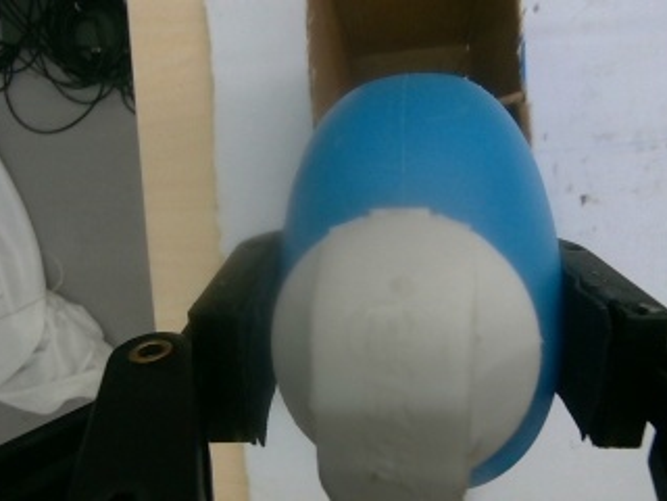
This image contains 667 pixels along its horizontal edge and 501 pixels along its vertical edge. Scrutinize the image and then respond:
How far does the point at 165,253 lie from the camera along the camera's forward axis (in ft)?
1.437

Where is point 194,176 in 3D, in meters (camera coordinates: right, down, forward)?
(-0.127, -0.068, 0.425)

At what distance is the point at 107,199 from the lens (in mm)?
1177

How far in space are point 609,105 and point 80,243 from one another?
121.5 centimetres

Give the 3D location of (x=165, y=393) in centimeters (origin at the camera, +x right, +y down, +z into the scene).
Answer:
(-2.3, 2.0, 6.4)

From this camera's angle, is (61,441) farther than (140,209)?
No

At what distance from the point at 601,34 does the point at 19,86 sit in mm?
1384

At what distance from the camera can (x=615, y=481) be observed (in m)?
0.347

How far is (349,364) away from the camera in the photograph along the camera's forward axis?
6.2 centimetres

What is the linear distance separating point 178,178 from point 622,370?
1.366 ft

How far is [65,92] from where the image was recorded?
1.198 metres

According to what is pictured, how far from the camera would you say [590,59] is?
342mm

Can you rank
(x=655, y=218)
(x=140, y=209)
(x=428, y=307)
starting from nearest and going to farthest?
(x=428, y=307), (x=655, y=218), (x=140, y=209)

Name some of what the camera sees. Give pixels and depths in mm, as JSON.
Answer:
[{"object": "white cap", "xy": [409, 345], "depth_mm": 60}]

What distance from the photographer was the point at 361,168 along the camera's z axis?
0.078 meters

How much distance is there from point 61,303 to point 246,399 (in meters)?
1.301

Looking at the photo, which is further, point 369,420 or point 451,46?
point 451,46

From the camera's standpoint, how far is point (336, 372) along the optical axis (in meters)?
0.062
